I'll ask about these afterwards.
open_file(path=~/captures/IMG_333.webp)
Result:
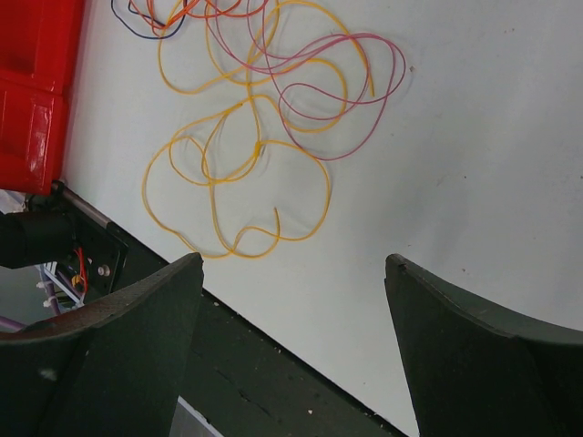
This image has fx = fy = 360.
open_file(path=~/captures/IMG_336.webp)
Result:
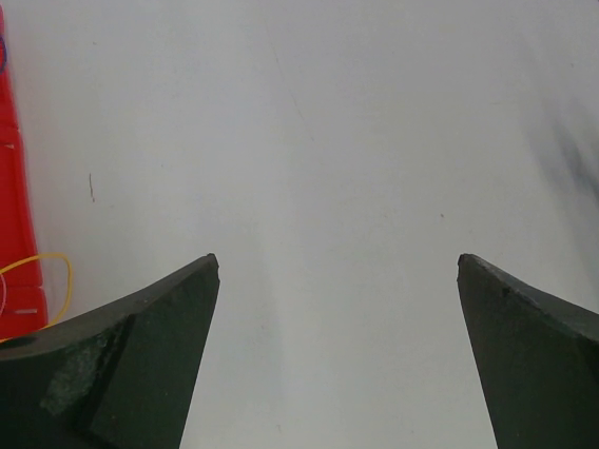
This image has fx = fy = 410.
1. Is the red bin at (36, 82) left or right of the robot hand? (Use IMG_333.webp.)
Left.
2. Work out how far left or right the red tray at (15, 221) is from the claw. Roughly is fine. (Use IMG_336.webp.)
Something like 21 cm to the left.
